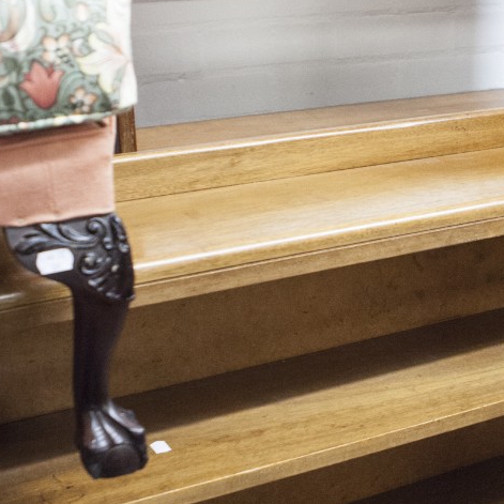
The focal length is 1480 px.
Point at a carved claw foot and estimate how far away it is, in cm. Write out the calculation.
Position in the image: (93, 330)
Endpoints: (71, 220), (116, 477)
Apparent span = sqrt((116 - 71)^2 + (477 - 220)^2) = 261 px
Physical span: about 26.1 cm
Depth = focal length * physical span / apparent span = 1480 * 26.1 / 261 = 148.0 cm
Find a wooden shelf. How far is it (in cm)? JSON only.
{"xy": [443, 186], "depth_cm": 183.2}
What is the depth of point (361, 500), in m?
2.186
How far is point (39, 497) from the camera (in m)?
1.638
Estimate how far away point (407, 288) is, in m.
2.093
